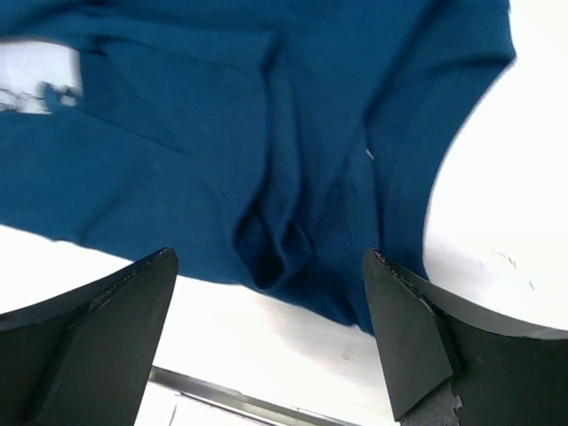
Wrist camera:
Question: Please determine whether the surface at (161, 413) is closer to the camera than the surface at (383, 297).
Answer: no

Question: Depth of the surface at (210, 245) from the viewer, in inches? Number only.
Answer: 9.5

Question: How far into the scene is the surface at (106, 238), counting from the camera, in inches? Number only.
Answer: 10.4

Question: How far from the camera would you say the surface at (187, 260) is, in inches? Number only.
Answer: 9.8

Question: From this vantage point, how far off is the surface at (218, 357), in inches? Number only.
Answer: 10.5

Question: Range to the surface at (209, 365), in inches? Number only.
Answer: 10.7

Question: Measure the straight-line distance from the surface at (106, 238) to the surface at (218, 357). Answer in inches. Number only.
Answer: 4.9

